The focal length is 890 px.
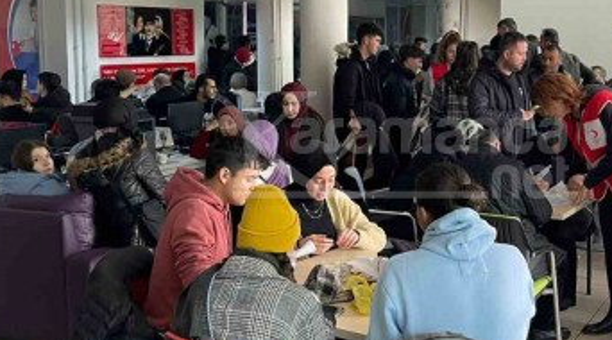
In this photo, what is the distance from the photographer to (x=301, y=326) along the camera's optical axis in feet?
8.16

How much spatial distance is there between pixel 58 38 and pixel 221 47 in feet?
8.53

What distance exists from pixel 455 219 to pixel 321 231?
162 centimetres

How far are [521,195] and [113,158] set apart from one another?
2.06 meters

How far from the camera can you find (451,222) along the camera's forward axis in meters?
2.50

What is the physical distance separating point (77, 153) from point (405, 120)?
3.02m

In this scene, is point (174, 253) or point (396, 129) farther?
point (396, 129)

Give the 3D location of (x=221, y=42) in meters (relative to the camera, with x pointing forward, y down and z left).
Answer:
(15.56, -2.22, 1.46)

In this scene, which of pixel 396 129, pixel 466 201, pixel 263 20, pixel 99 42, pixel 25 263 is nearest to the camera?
pixel 466 201

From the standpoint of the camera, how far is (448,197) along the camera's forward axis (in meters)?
2.86

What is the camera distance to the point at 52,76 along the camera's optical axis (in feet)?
28.0

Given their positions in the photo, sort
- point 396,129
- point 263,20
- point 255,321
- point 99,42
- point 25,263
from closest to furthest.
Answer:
point 255,321, point 25,263, point 396,129, point 263,20, point 99,42

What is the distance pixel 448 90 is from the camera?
6093mm

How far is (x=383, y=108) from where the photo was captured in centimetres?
774

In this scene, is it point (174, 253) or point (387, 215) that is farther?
point (387, 215)

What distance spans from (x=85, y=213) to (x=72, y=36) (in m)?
10.8

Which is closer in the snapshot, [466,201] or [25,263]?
[466,201]

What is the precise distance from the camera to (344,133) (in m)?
7.45

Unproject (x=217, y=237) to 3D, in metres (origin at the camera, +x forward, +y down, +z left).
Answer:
(3.34, 0.25, 0.32)

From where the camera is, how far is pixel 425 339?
2190 mm

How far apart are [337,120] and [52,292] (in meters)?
3.50

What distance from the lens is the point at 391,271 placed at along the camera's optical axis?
250cm

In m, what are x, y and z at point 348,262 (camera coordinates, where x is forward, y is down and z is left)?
(3.49, 0.36, -0.17)
